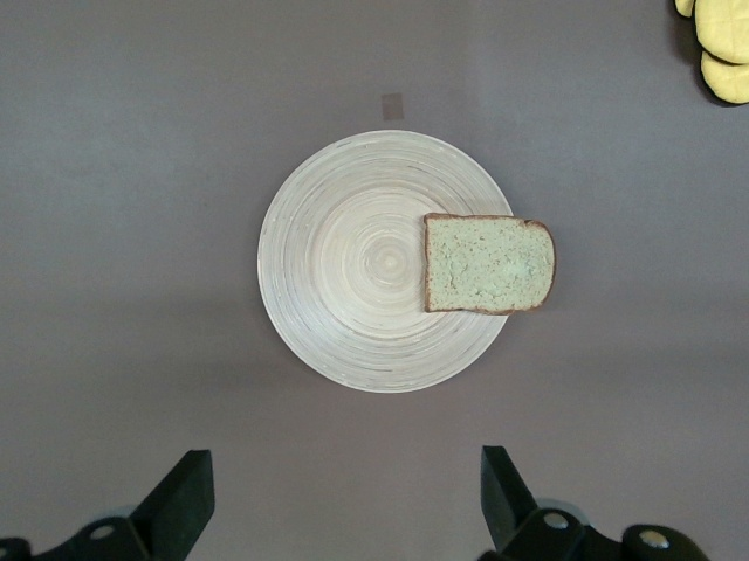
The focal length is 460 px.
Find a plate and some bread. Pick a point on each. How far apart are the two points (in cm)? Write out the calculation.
Plate: pixel (342, 257), depth ≈ 54.9 cm
Bread: pixel (489, 263), depth ≈ 50.6 cm
Difference across the image ≈ 16.8 cm
Depth difference = 54.9 - 50.6 = 4.3 cm
Distance = √(difference across the image² + depth difference²) = √(16.8² + 4.3²) = 17.3 cm
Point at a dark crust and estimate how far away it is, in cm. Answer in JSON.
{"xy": [433, 215], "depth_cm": 52.3}
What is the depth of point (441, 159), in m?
0.507
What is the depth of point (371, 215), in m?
0.540
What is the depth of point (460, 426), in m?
0.589
